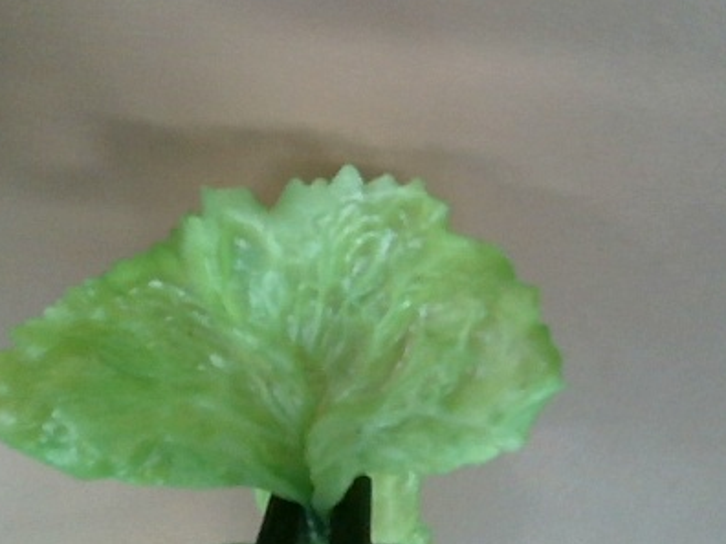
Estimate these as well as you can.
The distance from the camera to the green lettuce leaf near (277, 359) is 13 cm.
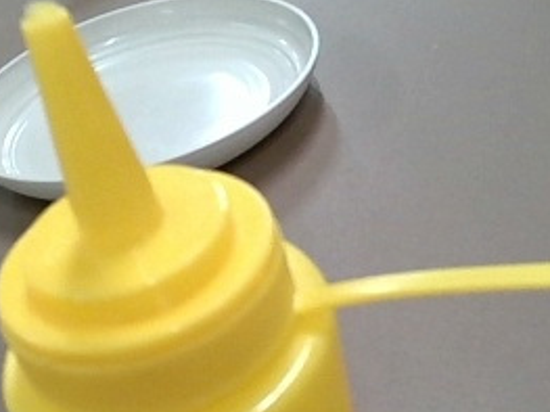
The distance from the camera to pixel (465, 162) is 37 cm.
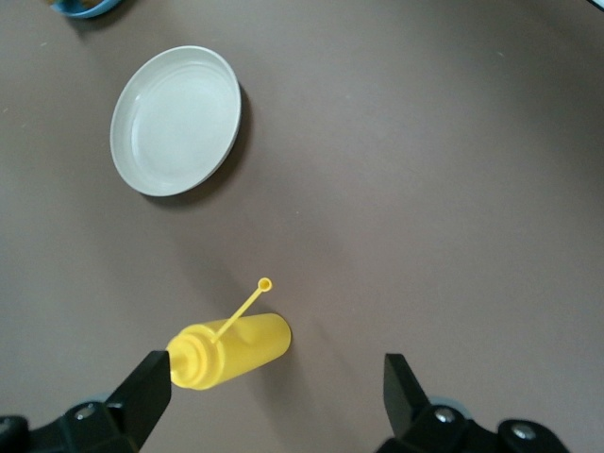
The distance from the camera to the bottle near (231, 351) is 28 cm.
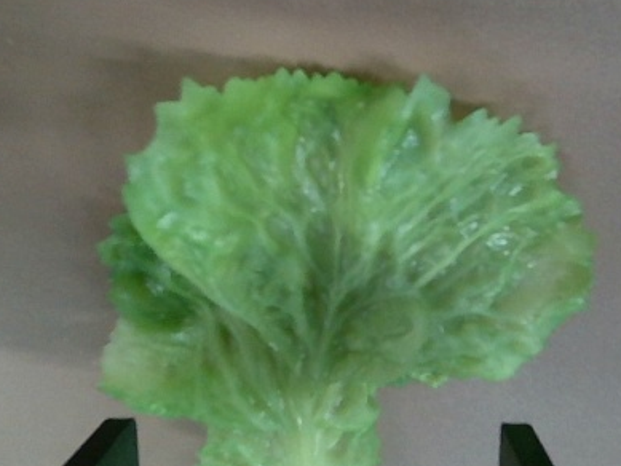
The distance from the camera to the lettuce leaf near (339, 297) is 14 cm.
